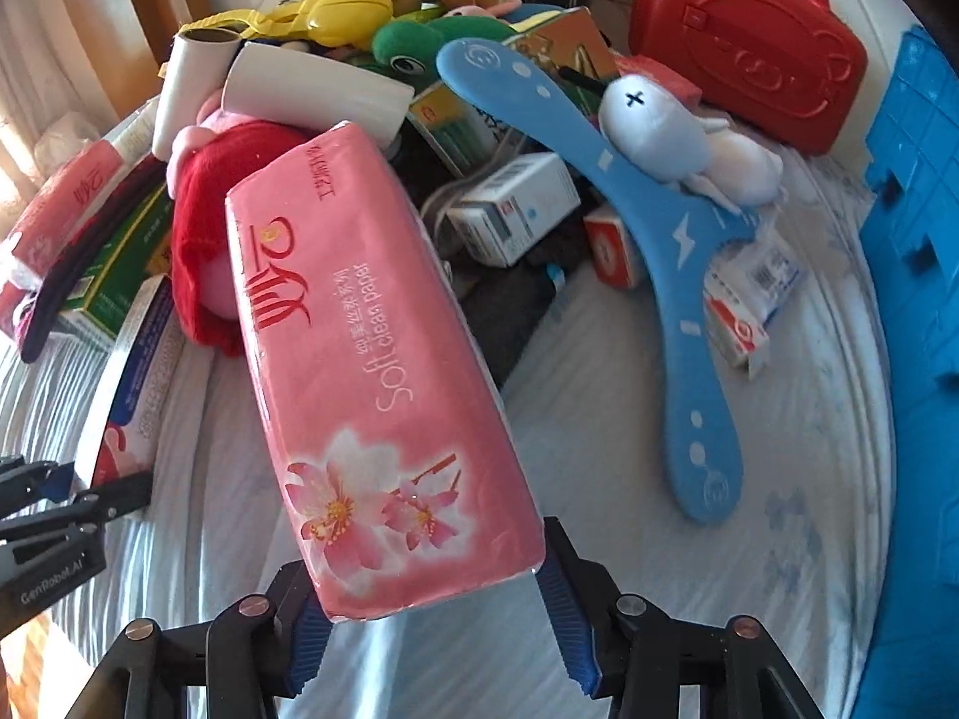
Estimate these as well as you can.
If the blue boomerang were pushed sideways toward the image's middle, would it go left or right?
left
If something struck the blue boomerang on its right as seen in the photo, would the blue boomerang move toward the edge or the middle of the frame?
the middle
